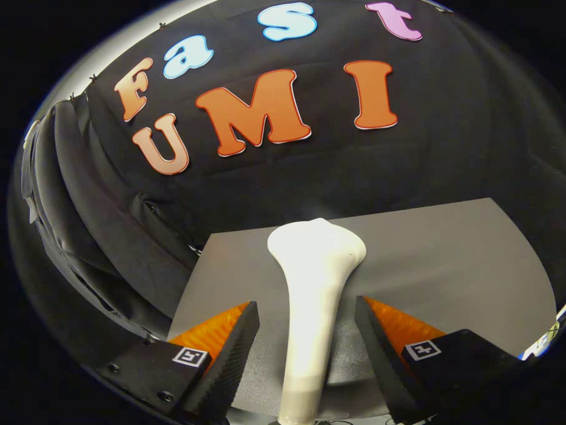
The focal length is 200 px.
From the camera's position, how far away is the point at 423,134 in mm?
641

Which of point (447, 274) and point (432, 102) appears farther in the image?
point (432, 102)

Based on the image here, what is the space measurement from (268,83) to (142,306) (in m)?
0.820

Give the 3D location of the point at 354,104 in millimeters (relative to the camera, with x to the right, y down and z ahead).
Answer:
(251, -466, 629)

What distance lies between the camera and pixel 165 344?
6.7 centimetres

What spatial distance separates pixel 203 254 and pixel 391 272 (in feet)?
1.161

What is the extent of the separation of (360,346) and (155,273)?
309 mm

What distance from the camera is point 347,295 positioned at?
0.248 m

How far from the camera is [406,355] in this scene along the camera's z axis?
56 millimetres

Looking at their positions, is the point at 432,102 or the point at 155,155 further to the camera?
the point at 155,155

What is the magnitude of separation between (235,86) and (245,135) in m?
0.238

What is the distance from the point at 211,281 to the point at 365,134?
0.761 metres

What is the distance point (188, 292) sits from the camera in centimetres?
31.0

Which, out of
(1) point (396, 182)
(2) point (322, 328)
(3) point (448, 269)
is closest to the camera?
(2) point (322, 328)

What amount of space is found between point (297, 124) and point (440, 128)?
602 millimetres

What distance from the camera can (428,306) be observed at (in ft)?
0.625

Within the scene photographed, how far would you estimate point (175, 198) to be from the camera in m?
1.051

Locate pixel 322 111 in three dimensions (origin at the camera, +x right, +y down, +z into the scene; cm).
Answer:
(13.7, -43.2, 67.1)

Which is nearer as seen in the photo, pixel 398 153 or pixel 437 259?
pixel 437 259

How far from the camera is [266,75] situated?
0.587m

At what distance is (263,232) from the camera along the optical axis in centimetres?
41.5

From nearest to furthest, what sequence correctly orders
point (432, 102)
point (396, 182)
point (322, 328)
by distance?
1. point (322, 328)
2. point (432, 102)
3. point (396, 182)

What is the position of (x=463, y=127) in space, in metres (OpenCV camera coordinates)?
(0.759, -0.446, 0.547)
